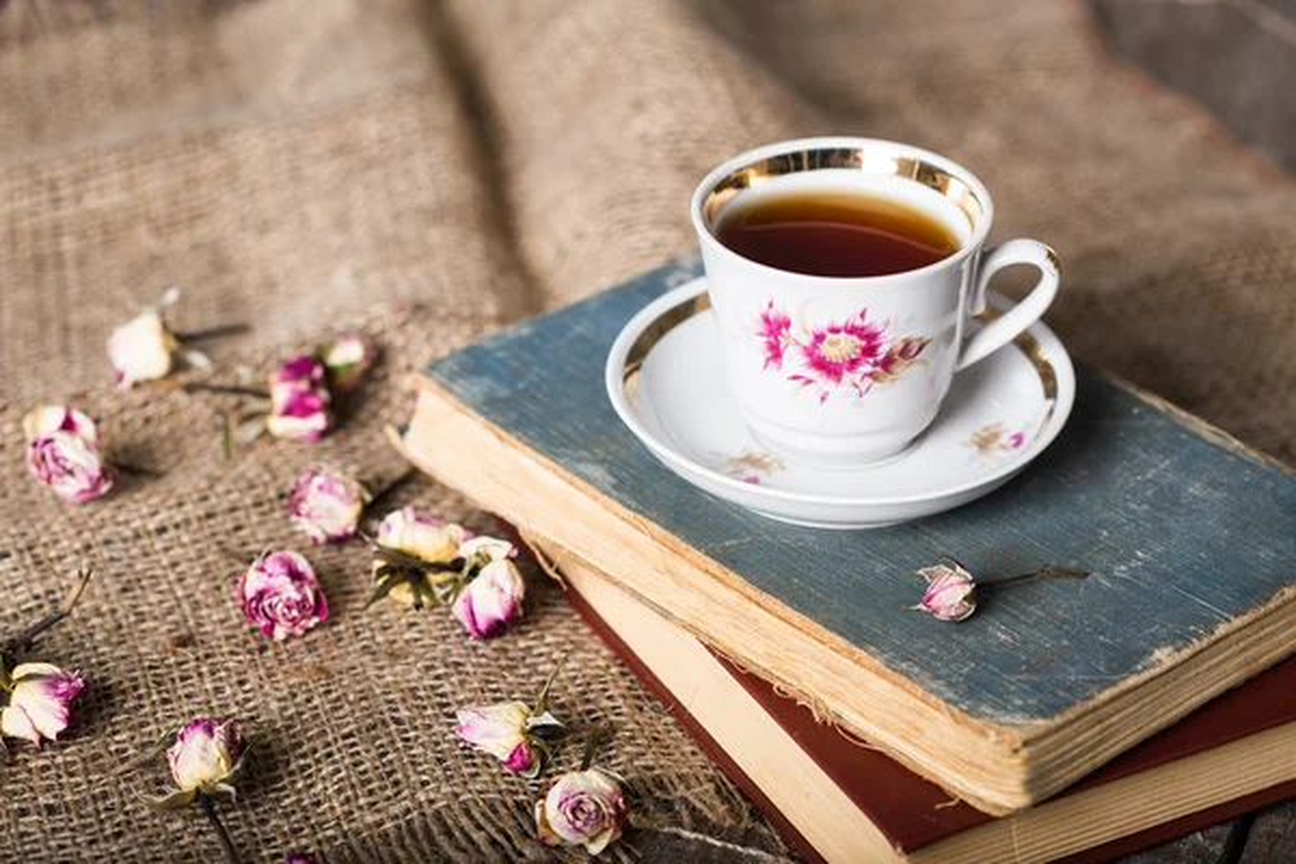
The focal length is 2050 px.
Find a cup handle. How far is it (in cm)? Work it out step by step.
Location: (1022, 307)
Opposite edges: (966, 368), (1042, 245)
Apparent size = sqrt((1042 - 966)**2 + (368 - 245)**2) = 145 px
Actual size ~ 4.4 cm
Distance from the camera = focal length * actual size / apparent size = 2050 * 4.4 / 145 = 62.2 cm
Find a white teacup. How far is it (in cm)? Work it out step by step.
Location: (867, 325)
Opposite edges: (763, 441), (949, 160)
Apparent size = sqrt((949 - 763)**2 + (441 - 160)**2) = 337 px
Actual size ~ 10.0 cm
Distance from the camera = focal length * actual size / apparent size = 2050 * 10.0 / 337 = 60.8 cm
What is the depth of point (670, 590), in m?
0.610
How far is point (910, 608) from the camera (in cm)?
58.3
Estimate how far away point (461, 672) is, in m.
0.653
